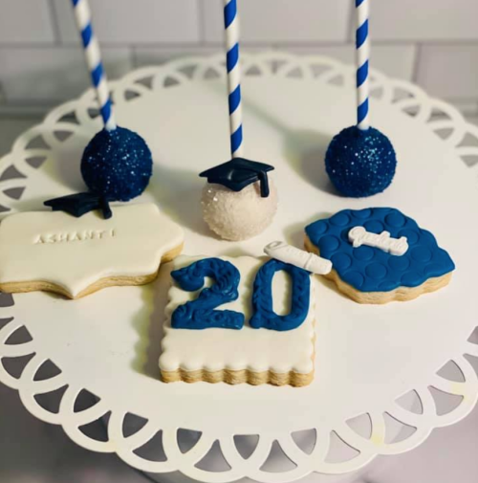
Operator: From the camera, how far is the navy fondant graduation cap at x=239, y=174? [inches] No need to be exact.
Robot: 21 in.
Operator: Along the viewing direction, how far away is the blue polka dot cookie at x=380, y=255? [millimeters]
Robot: 542 mm.
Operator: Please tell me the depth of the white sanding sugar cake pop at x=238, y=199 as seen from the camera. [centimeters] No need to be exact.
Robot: 55 cm.
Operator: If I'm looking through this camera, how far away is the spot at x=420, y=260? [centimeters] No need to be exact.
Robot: 54 cm.
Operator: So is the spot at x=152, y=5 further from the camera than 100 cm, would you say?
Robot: Nope.
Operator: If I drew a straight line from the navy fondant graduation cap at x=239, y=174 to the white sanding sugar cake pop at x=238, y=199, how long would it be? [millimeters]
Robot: 13 mm.
